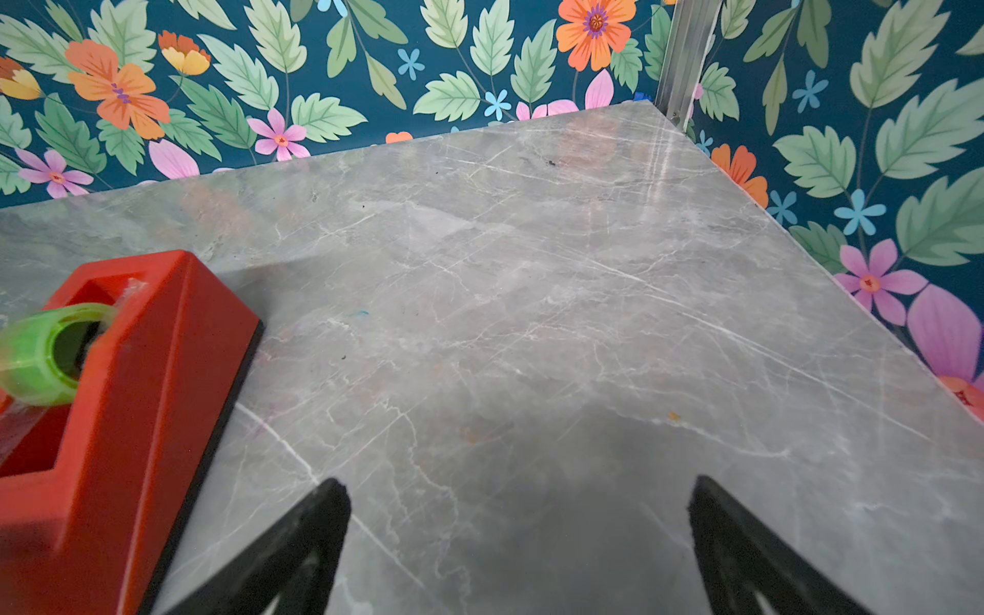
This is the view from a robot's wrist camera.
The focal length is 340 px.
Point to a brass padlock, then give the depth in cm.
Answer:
No brass padlock visible.
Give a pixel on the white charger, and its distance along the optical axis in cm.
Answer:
White charger not visible.
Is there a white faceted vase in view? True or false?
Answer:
False.
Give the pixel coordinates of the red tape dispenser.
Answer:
(122, 406)
